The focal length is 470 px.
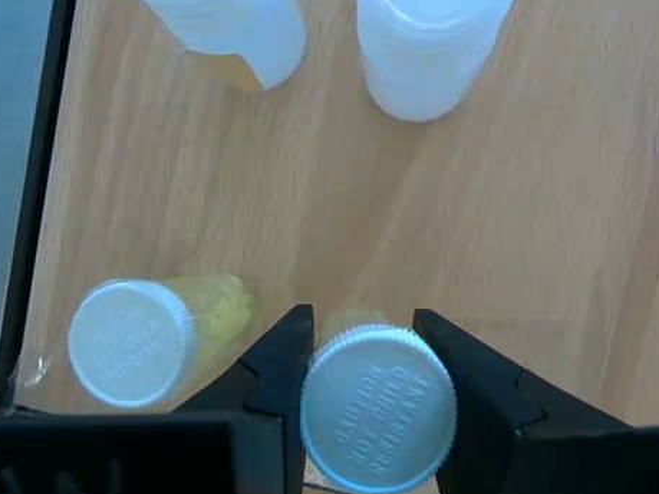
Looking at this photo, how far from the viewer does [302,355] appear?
0.079 meters

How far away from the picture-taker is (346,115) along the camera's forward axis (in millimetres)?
147

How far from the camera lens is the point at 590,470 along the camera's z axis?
0.137ft

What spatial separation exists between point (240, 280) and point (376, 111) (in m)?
0.070

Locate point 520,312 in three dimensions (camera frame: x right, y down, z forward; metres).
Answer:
(0.060, 0.021, 0.146)

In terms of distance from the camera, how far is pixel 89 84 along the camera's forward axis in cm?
15.4

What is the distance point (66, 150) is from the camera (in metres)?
0.156

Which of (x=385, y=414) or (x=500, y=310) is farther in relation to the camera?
(x=500, y=310)

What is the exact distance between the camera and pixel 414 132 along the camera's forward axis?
14.5 centimetres

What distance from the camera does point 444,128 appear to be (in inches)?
5.68

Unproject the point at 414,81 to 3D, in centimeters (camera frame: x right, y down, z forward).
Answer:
(2.0, -4.0, 11.2)

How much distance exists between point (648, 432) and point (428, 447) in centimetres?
4.3

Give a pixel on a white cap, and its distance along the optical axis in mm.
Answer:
(376, 408), 73 mm

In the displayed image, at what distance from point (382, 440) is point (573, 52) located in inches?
5.07

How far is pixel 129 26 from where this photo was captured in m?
0.151

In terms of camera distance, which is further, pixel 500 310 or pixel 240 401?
pixel 500 310

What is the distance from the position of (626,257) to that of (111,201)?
6.56 inches
